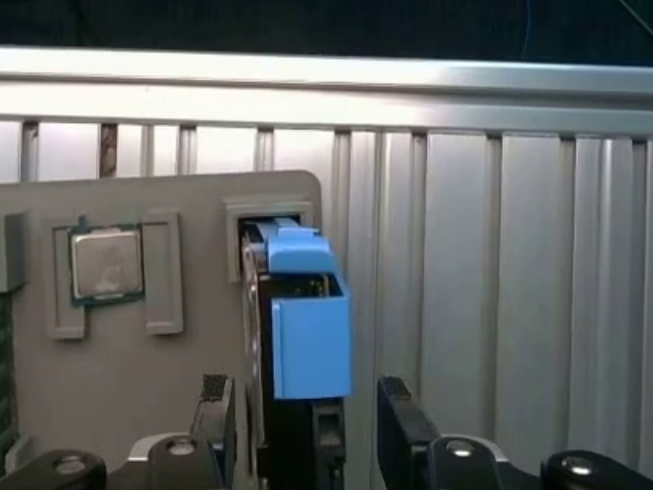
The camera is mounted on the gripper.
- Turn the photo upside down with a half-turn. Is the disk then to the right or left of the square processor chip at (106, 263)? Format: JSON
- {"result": "left"}
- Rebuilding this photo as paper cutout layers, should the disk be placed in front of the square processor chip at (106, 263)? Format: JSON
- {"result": "yes"}
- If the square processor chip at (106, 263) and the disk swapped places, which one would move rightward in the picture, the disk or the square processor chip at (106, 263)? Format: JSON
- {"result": "the square processor chip"}
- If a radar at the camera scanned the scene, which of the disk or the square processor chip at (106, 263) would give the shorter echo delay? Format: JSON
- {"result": "the disk"}
